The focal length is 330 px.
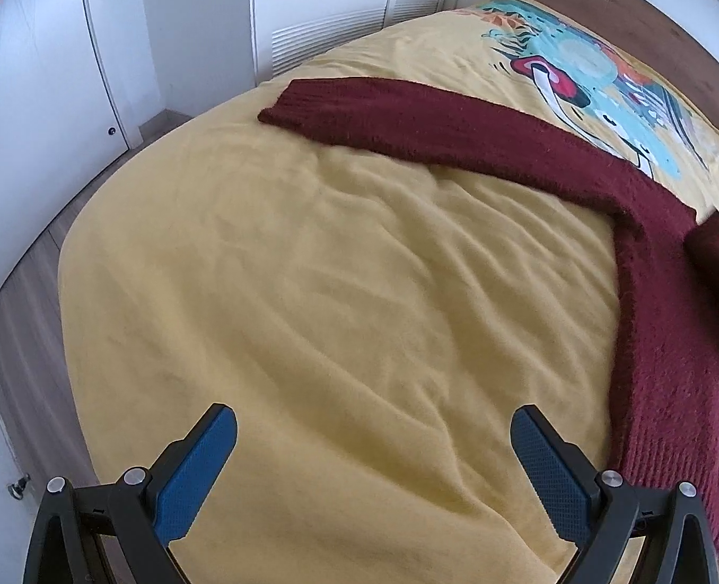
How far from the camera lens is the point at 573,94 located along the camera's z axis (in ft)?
1.47

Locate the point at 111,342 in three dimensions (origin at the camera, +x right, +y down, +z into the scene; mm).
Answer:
(-184, 34, 185)

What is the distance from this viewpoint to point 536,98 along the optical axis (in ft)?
1.29

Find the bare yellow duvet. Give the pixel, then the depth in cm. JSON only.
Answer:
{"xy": [315, 299], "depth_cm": 20.9}

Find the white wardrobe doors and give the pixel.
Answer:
[34,92]

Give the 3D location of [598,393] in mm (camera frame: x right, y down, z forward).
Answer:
(178, 74, 185)

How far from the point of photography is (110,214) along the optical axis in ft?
0.82

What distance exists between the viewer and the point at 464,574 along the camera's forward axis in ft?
0.40

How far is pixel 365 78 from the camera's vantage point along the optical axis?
34.6 centimetres

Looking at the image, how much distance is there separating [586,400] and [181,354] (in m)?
0.28

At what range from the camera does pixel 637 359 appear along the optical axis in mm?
185

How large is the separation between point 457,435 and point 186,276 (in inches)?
8.41

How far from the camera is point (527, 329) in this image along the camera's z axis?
20.6 cm

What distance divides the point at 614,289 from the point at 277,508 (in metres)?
0.31

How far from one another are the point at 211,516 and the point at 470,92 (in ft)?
1.69

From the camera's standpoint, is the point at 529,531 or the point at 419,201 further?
the point at 419,201

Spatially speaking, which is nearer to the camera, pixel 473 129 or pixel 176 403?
pixel 176 403

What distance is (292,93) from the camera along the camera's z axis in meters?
0.33

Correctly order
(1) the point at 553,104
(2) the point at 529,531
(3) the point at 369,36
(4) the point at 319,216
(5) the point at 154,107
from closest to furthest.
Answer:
(2) the point at 529,531
(4) the point at 319,216
(1) the point at 553,104
(3) the point at 369,36
(5) the point at 154,107
